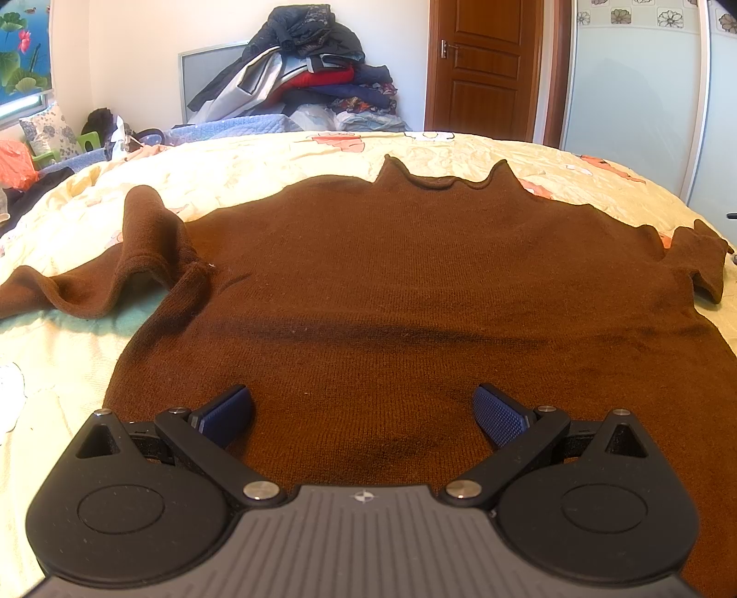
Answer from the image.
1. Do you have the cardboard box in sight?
Nope
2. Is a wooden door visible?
Yep
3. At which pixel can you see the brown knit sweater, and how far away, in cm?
(x=415, y=276), 22 centimeters
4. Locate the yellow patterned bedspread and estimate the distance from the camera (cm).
(x=258, y=161), 45 centimeters
